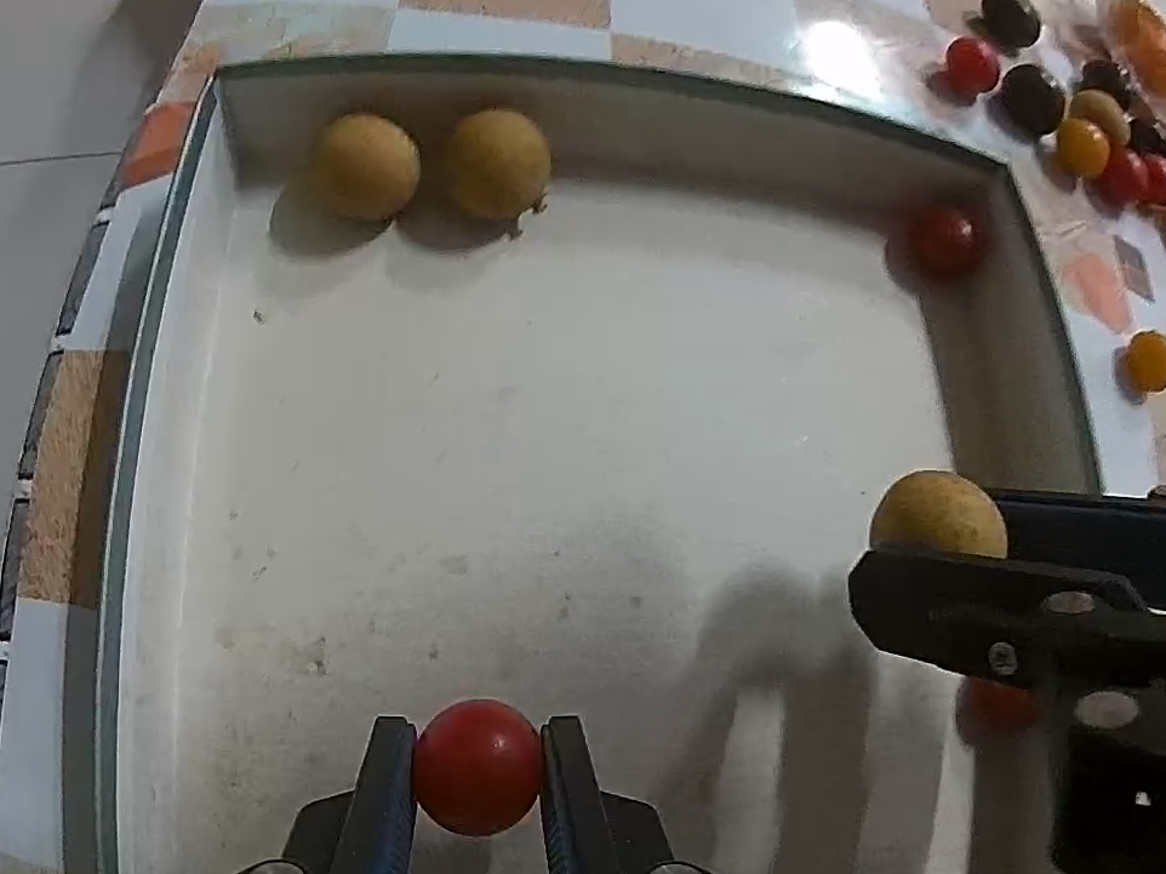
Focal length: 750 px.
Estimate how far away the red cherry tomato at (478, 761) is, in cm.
11.7
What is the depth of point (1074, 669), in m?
0.066
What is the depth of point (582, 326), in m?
0.167
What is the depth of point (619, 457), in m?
0.161
